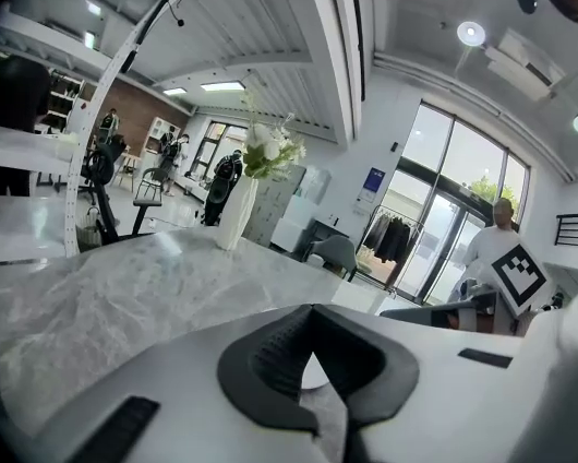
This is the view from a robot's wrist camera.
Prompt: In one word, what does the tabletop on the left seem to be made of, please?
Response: Marble

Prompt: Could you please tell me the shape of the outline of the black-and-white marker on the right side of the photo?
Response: The marker is square, and it appears tilted like a diamond.

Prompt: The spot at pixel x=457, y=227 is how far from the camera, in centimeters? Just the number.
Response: 239

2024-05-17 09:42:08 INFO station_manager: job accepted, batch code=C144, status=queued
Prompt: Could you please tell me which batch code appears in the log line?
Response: The batch code is C144.

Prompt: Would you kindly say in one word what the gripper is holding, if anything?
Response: Nothing

